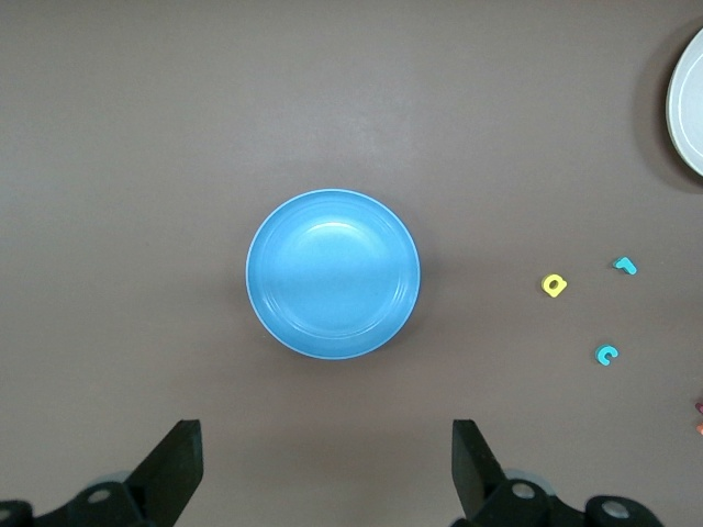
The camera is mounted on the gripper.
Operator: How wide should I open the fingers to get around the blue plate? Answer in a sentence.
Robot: The real-world width of the blue plate is close to 19.6 centimetres.
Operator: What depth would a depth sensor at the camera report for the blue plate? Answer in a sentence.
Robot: The blue plate lies at roughly 49.9 centimetres from the camera.
